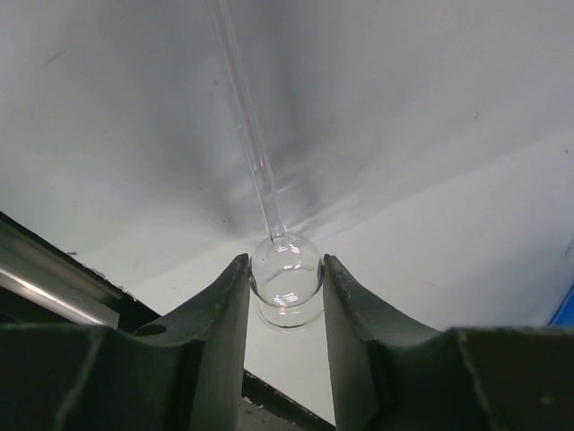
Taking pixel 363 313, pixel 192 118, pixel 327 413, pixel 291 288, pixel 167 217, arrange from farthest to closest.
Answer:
1. pixel 327 413
2. pixel 291 288
3. pixel 167 217
4. pixel 192 118
5. pixel 363 313

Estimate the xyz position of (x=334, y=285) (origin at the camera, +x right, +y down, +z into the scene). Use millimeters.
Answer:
(14, 21, 111)

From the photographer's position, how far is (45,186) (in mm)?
115

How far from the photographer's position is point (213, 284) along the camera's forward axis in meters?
0.11

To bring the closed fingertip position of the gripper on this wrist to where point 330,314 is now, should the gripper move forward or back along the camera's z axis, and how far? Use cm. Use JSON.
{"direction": "back", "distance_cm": 2.6}

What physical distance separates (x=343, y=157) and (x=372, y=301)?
5.9cm

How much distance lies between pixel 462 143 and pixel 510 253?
0.10 metres

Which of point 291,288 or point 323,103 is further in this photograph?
point 291,288

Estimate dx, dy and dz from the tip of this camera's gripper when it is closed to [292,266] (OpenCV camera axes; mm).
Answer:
(3, 4, 13)

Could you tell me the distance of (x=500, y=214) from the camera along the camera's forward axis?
17.6 cm

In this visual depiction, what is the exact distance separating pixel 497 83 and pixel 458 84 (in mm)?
16

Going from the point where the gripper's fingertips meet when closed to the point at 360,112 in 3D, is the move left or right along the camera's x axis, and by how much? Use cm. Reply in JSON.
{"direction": "right", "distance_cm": 2.7}

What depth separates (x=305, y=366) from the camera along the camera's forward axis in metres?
0.24

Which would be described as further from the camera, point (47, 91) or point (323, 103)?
point (323, 103)

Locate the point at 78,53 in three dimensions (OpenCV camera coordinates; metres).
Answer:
(-0.056, -0.044, 0.092)

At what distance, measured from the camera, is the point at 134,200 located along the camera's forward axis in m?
0.13

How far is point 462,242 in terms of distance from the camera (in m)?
0.18

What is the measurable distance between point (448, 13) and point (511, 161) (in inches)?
3.05

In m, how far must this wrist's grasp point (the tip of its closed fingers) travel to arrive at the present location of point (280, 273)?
0.02

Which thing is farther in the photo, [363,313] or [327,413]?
[327,413]

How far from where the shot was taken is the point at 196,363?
0.07 meters

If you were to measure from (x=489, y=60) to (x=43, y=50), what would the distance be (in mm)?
136

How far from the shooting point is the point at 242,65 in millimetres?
103

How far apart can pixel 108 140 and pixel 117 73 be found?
22mm

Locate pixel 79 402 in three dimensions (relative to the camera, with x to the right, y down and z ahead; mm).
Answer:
(-22, 19, 36)

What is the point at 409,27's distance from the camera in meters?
0.11

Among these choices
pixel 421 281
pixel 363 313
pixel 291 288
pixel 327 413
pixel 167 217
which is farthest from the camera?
pixel 327 413
